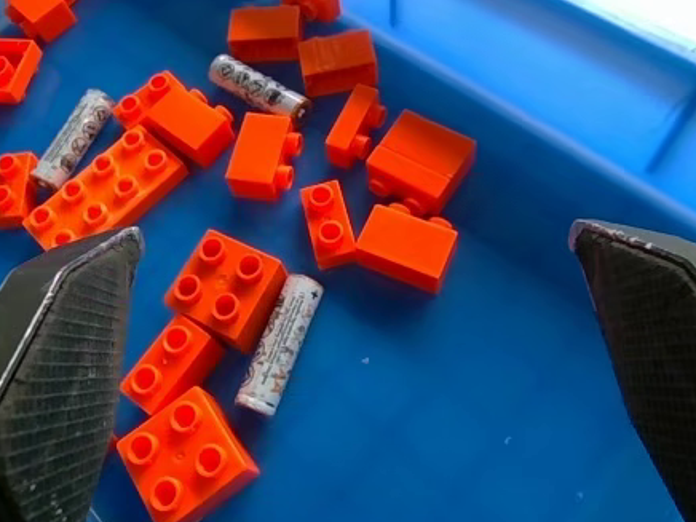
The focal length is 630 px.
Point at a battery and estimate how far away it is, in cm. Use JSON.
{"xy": [262, 388], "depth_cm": 19.5}
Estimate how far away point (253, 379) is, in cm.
19.6
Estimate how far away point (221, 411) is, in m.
0.201
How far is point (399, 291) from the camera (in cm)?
21.0
